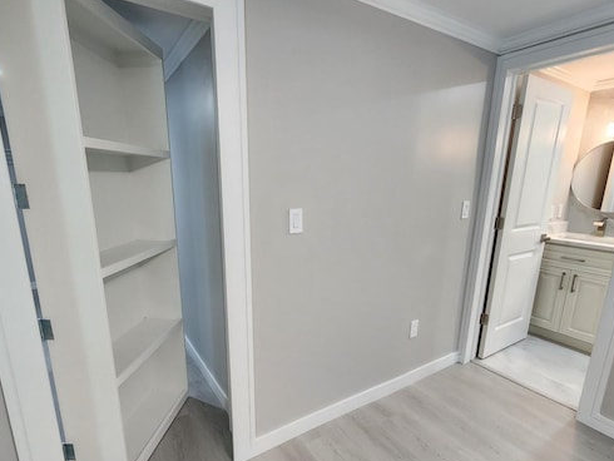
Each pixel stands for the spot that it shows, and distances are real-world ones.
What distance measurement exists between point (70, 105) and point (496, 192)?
7.94 ft

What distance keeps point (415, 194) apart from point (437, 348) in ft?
3.99

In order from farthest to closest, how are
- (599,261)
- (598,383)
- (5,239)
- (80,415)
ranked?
(599,261) > (598,383) > (80,415) > (5,239)

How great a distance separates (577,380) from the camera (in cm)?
228

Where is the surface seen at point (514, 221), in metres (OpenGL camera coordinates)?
(1.54, 0.06, -2.41)

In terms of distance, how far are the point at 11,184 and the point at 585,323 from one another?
3.72 metres

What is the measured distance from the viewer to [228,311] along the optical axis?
1435 millimetres

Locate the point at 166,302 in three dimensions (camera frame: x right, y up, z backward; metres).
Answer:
(-0.85, -0.44, -1.93)

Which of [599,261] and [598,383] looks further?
[599,261]

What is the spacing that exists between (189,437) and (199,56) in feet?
6.80

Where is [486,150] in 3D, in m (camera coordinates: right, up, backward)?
(1.22, 0.53, -2.25)

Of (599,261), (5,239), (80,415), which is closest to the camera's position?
(5,239)

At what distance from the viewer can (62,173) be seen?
1.14 meters

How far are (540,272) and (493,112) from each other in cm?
162

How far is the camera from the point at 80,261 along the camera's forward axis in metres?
1.20

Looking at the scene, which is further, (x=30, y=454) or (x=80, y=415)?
(x=80, y=415)

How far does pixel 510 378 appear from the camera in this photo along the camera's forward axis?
7.43 feet

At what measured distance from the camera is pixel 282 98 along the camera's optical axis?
4.74ft

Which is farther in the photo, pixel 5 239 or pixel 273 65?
pixel 273 65

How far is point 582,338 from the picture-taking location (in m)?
2.64

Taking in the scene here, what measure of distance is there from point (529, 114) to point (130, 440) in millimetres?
3140

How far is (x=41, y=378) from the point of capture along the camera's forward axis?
108 cm

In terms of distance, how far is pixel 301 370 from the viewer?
5.60 ft
